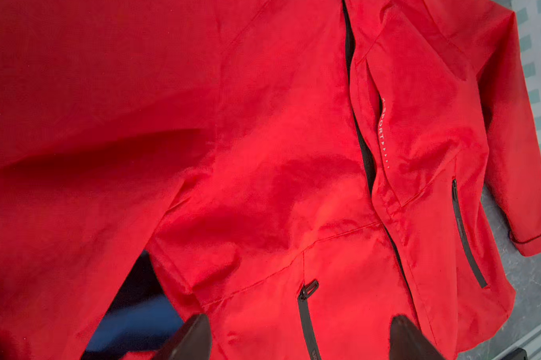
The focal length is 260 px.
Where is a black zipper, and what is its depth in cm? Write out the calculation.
Location: (456, 203)
Opposite edges: (451, 188), (481, 287)
Size in pixels = sqrt((481 - 451)^2 + (287 - 188)^2) = 103 px
True size ≈ 16.9 cm
Distance from the camera = focal length * true size / size in pixels = 260 * 16.9 / 103 = 42.7 cm
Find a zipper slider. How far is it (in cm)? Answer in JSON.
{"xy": [311, 287], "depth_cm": 28.2}
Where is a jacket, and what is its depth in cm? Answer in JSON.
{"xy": [269, 116], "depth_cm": 24.4}
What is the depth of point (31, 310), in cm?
13.8
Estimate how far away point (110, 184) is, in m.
0.15
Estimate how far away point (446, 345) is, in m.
0.38
